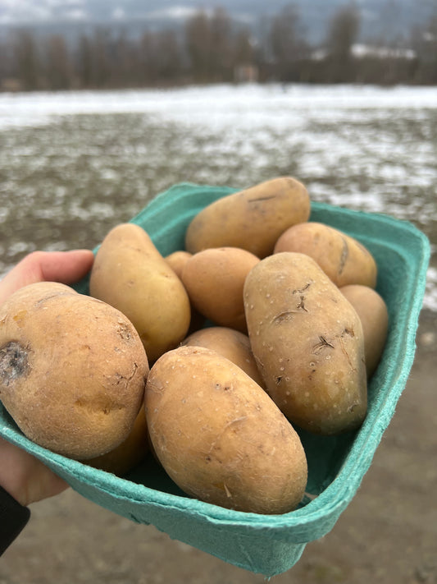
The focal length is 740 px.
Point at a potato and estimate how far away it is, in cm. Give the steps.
Location: (307, 344)
Edges: (272, 255), (341, 431)
Span in pixels = √((341 − 272)² + (431 − 255)²) = 189 px
Physical span ≈ 9.0 cm
Distance from the camera = focal length × physical span ÷ span in pixels = 740 × 9.0 ÷ 189 = 35.2 cm
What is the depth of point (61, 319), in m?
0.33
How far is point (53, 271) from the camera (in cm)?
42.9
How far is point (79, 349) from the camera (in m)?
0.32
